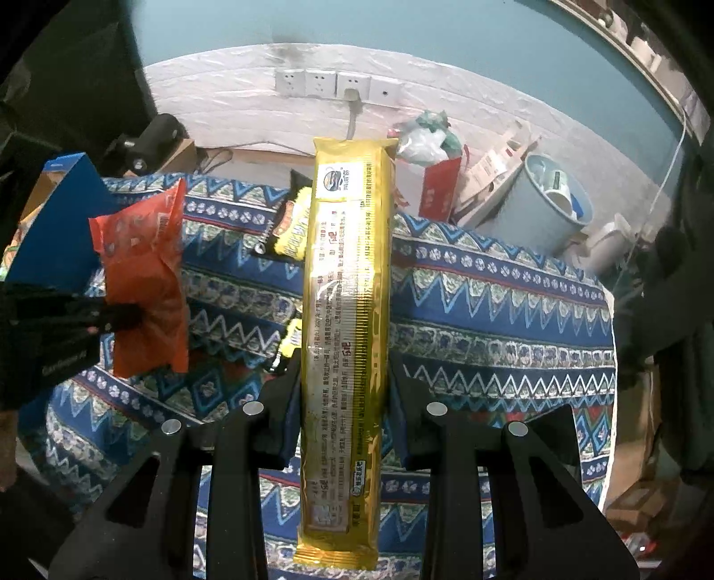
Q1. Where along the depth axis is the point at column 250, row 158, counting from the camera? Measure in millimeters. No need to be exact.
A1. Around 828 mm

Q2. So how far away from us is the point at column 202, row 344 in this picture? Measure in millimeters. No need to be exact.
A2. Around 211 mm

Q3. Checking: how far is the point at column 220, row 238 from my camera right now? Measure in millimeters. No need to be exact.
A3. Around 249 mm

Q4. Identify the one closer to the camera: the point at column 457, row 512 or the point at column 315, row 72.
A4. The point at column 457, row 512

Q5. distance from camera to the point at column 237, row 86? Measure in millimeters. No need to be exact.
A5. Around 594 mm

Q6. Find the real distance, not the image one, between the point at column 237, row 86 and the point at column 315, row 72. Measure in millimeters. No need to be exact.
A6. Around 246 mm

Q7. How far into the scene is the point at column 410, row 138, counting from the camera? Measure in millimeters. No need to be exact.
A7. Around 539 mm

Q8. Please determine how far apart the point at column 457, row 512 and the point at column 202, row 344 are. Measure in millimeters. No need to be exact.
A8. Around 225 mm

